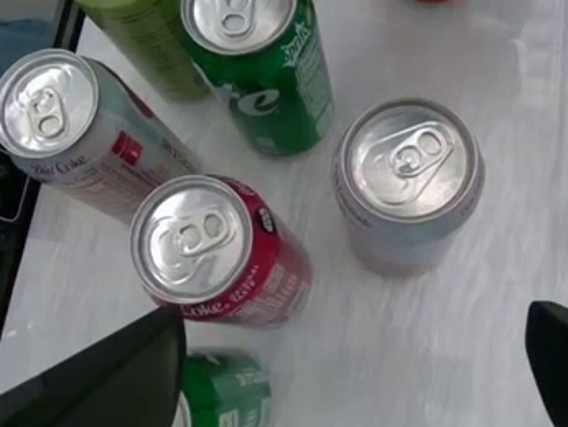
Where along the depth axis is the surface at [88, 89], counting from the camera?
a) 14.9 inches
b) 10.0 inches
b
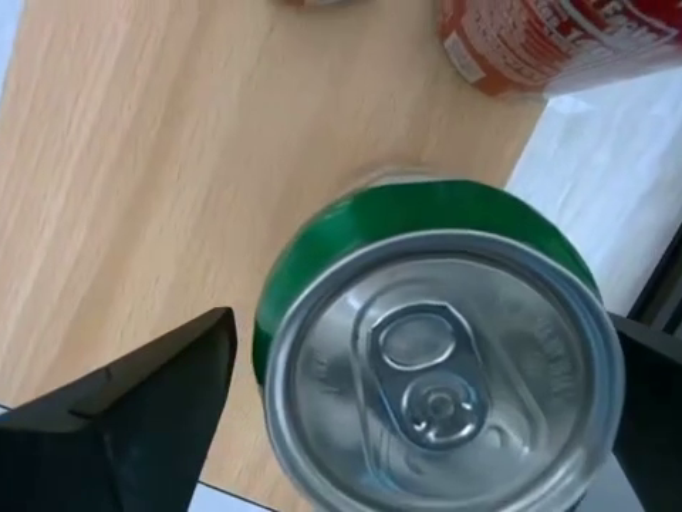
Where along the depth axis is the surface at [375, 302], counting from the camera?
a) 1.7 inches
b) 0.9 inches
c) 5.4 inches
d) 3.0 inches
d
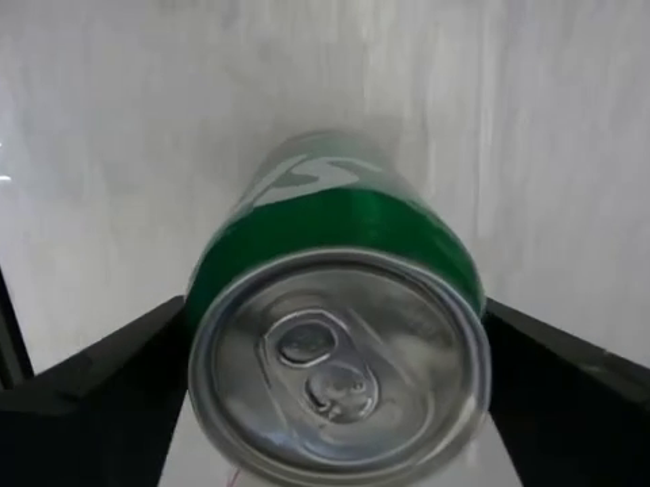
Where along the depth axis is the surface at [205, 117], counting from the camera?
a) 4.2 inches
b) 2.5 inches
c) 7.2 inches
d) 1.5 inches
c
